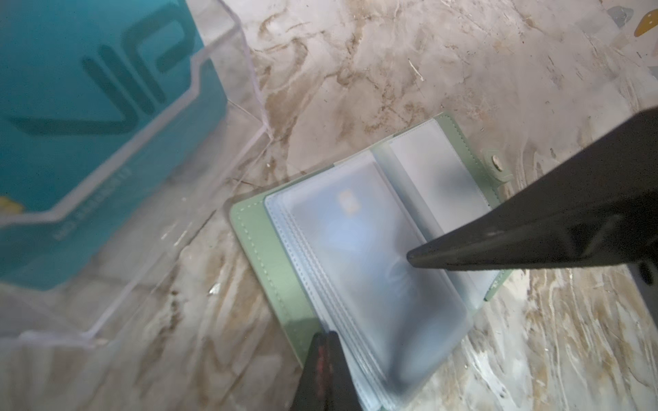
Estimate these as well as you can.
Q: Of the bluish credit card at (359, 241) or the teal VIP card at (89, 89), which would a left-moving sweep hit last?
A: The teal VIP card.
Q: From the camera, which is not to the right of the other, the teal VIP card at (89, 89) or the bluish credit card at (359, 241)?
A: The teal VIP card.
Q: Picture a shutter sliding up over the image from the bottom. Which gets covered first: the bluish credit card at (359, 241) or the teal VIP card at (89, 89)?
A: The bluish credit card.
